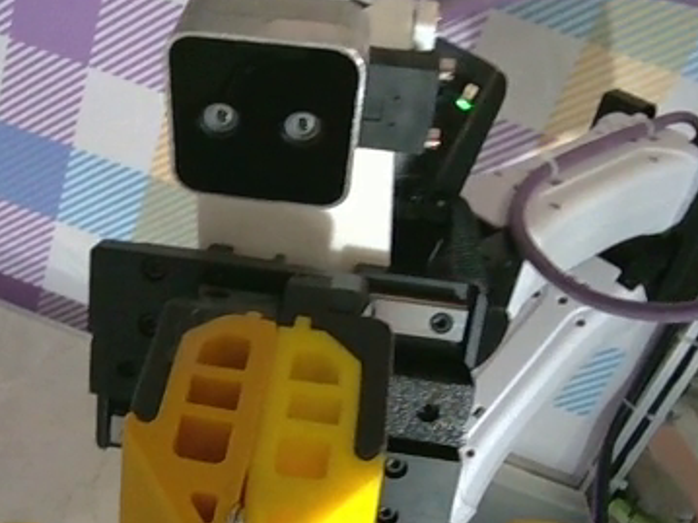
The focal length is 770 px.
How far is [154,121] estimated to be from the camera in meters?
0.767

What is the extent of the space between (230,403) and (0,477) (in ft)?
1.652

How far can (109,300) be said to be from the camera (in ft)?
0.618

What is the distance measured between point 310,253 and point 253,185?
32 millimetres

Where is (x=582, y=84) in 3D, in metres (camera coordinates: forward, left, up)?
(0.722, -0.210, 0.160)

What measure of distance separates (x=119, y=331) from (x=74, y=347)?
0.607 metres

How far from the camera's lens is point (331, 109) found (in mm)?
165

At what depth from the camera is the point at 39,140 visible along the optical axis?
784 mm

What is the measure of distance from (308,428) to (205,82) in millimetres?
75

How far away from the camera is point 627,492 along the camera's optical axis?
0.832 m

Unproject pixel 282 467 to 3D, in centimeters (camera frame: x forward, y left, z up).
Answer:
(14.2, 1.3, -3.9)

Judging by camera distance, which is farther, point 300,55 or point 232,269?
point 232,269

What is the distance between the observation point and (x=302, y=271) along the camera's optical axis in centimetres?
19.0

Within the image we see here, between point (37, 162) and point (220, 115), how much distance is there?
27.63 inches

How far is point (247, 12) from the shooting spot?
159 mm

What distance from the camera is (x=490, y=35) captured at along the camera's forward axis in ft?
2.336

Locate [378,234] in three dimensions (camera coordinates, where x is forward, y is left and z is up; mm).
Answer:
(203, -7, 7)

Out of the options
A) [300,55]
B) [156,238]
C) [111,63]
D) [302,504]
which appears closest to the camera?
[302,504]

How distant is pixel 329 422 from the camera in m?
0.153

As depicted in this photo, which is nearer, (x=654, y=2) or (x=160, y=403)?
(x=160, y=403)

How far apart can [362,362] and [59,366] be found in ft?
2.061

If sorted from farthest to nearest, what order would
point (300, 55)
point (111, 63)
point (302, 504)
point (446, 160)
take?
point (111, 63) > point (446, 160) > point (300, 55) > point (302, 504)

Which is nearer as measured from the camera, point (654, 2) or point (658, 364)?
point (654, 2)
